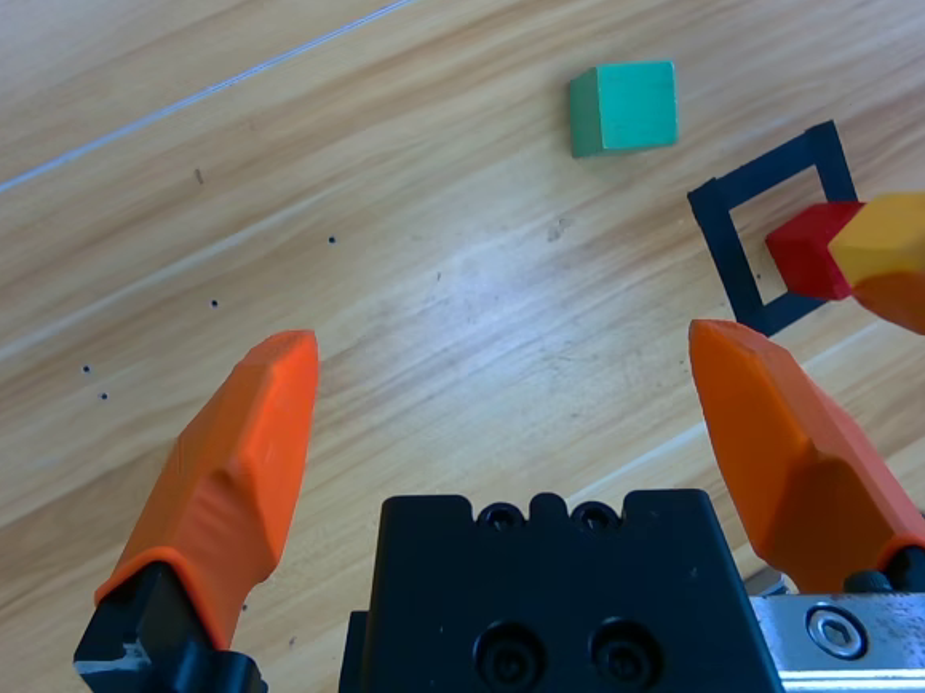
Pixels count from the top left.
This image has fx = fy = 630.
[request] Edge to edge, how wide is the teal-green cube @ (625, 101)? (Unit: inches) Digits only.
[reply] 2.1
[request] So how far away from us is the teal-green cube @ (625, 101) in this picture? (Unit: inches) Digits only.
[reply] 11.8
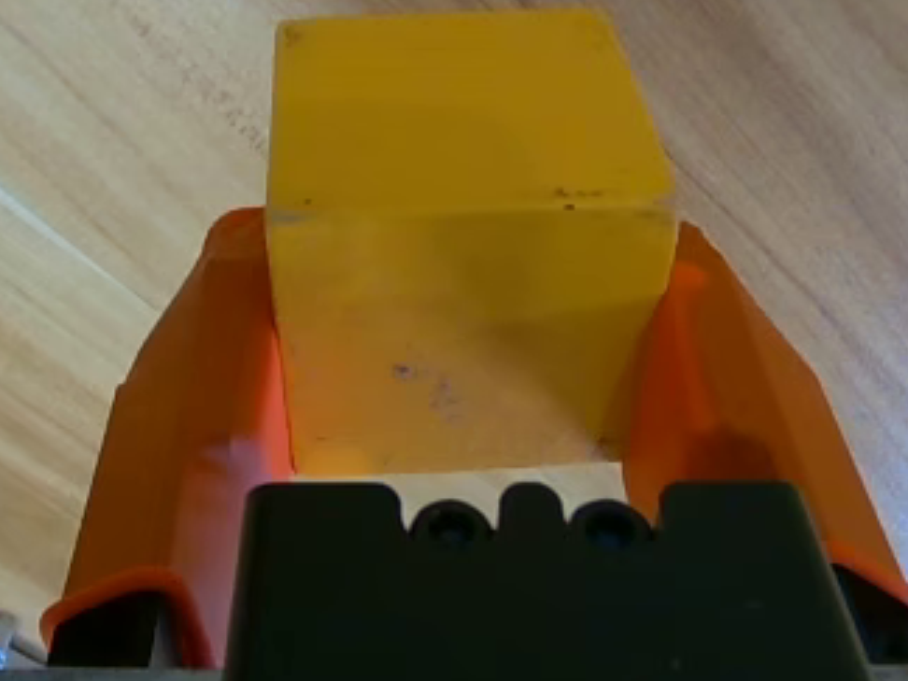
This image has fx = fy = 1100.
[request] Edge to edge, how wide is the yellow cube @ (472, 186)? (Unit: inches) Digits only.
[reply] 1.6
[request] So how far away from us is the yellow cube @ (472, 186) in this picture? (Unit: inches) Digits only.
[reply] 4.4
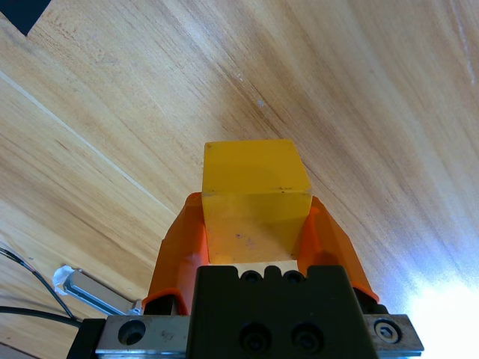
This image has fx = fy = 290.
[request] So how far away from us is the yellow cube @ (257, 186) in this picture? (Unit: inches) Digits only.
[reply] 4.4
